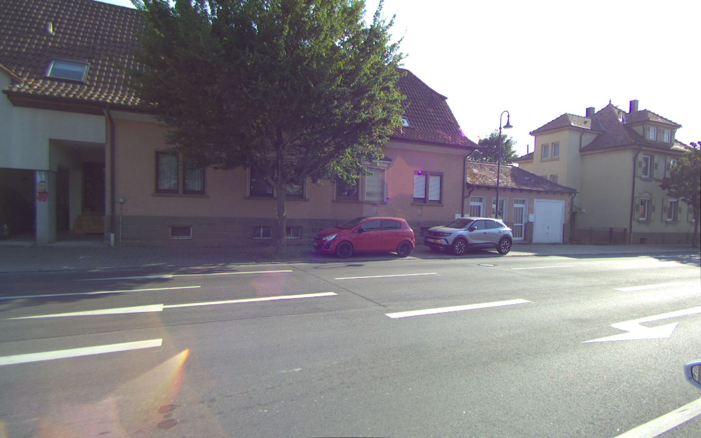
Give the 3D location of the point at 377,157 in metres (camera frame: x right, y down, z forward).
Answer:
(1.14, -2.86, 16.78)

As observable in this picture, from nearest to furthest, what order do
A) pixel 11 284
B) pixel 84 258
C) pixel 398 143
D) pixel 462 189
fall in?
pixel 11 284
pixel 84 258
pixel 398 143
pixel 462 189

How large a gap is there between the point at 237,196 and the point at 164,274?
263 inches

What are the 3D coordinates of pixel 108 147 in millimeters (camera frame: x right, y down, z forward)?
(-8702, -2544, 12810)

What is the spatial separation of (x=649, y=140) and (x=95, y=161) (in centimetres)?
3451

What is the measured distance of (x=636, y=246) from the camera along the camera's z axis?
68.5 ft

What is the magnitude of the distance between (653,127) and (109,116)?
113ft

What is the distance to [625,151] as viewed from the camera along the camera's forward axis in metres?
24.7

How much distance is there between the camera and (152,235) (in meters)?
13.5

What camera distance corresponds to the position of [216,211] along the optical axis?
14442 millimetres

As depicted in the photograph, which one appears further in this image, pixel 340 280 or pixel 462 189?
pixel 462 189

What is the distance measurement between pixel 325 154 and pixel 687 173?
2419 centimetres

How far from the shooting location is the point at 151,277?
8.01m

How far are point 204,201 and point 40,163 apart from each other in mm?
5223

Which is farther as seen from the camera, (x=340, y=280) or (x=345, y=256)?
(x=345, y=256)

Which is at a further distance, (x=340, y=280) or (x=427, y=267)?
(x=427, y=267)

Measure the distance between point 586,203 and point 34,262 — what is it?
31.5 m

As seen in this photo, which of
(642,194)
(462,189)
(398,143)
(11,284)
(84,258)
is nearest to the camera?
(11,284)

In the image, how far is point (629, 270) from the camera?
10748 millimetres

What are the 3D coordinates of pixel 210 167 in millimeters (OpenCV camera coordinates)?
(-5666, -2052, 14261)

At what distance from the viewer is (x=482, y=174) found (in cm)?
2048

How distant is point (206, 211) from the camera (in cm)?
1429

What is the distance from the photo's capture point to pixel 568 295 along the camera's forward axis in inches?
277
